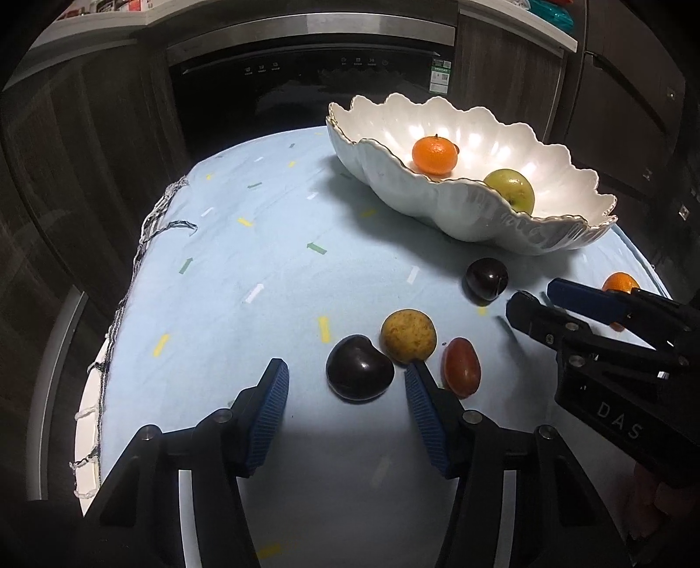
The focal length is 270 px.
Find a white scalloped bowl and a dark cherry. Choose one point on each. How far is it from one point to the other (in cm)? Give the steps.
White scalloped bowl: pixel (442, 209), depth ≈ 13.8 cm
Dark cherry: pixel (359, 368), depth ≈ 10.5 cm
Gap across the image ≈ 9.2 cm
Depth gap = 13.8 − 10.5 = 3.3 cm
Distance = √(gap across the image² + depth gap²) = √(9.2² + 3.3²) = 9.8 cm
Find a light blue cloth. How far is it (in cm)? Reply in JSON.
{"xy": [245, 244], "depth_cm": 17.8}
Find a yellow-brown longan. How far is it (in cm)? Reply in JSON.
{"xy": [408, 335], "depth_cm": 11.6}
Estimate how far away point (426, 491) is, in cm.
8.8
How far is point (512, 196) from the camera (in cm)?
16.0
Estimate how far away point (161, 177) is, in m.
0.436
